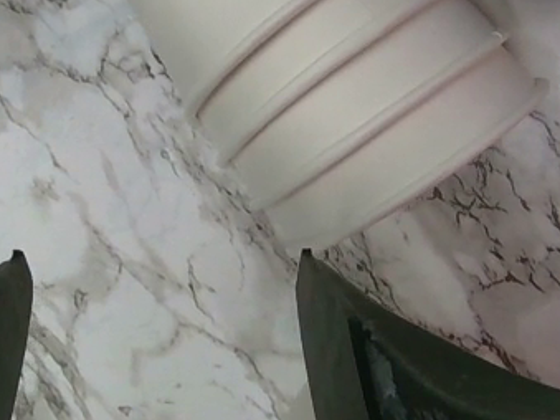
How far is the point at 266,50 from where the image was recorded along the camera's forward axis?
0.526 feet

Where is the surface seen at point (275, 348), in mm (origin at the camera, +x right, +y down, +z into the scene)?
(-3, 63, 303)

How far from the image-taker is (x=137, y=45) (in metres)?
0.264

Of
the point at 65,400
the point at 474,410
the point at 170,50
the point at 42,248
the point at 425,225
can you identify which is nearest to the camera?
the point at 474,410

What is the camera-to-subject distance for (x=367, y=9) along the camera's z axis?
157 millimetres

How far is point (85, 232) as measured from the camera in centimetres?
31.3

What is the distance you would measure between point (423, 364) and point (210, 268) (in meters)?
0.214

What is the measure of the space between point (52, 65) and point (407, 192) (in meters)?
0.188

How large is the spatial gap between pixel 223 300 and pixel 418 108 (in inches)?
6.60

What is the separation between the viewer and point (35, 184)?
1.019 feet

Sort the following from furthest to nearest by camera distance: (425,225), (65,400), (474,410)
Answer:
(65,400), (425,225), (474,410)

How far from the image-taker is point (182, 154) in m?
0.278

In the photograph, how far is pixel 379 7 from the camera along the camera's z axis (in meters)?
0.158

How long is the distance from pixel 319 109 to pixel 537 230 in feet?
0.398

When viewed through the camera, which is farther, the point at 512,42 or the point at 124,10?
the point at 124,10

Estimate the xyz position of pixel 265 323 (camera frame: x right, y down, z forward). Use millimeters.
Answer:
(-7, 51, 300)

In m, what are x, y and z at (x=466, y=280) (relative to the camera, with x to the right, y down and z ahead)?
(0.071, 0.027, 0.262)

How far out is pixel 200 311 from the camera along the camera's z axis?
12.17 inches

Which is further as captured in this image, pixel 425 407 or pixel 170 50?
pixel 170 50

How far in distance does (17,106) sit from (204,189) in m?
0.101

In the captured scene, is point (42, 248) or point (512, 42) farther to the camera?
point (42, 248)

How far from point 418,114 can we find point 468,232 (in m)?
0.106

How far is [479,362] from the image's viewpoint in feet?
0.302
